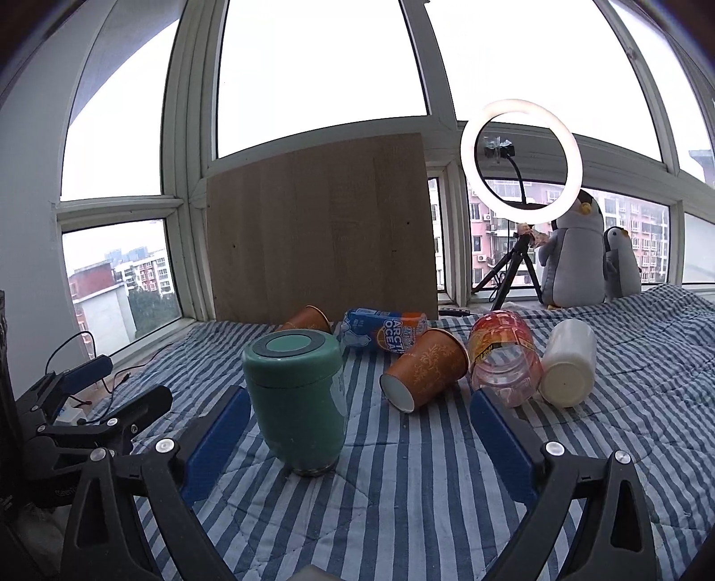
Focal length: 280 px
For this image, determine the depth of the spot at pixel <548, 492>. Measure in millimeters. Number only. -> 45
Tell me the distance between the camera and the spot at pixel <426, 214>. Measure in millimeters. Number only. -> 524
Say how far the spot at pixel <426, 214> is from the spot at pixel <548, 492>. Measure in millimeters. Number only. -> 542
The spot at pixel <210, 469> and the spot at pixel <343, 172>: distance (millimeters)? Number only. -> 581
